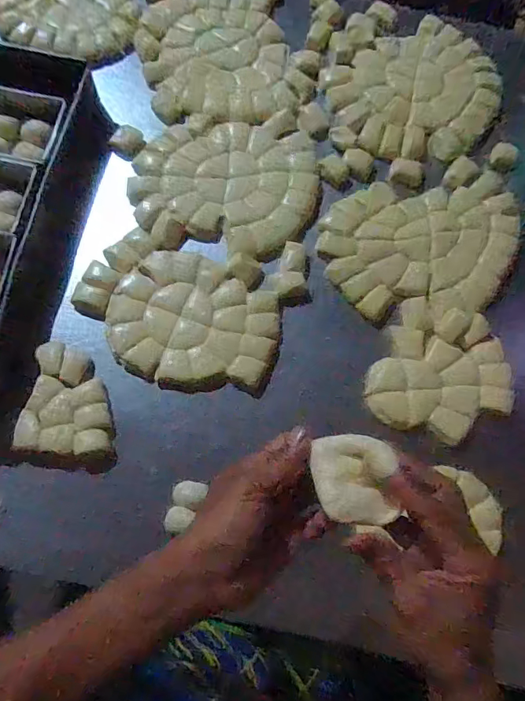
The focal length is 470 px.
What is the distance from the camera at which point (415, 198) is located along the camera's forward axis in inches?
25.32

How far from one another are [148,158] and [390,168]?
321 mm

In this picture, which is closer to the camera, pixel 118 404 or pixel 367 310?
pixel 118 404

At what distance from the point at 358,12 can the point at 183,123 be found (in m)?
0.316

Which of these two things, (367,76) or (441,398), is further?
(367,76)

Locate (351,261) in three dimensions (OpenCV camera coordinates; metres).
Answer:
(0.112, -0.111, 0.609)

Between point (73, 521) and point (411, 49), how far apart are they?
77.5 cm

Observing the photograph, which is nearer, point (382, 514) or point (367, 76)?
point (382, 514)

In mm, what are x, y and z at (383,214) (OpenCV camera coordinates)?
(155, -174, 627)

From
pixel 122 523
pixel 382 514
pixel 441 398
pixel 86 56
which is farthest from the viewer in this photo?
pixel 86 56

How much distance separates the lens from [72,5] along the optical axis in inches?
27.00

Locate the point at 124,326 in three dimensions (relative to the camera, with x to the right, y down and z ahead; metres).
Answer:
(-0.168, -0.028, 0.564)

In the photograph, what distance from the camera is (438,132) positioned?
2.196 feet

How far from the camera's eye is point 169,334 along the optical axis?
56.3cm

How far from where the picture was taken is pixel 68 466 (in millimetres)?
510

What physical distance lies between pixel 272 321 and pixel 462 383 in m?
0.238

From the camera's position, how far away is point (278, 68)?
68.3 cm

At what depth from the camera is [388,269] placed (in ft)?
1.997

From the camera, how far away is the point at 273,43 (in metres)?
0.689

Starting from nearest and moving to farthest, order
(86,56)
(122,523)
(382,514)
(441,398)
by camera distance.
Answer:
(382,514) → (122,523) → (441,398) → (86,56)

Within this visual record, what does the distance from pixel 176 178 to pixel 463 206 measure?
1.235 ft

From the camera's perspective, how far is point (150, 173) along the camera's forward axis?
621mm

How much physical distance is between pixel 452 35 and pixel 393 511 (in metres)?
0.710
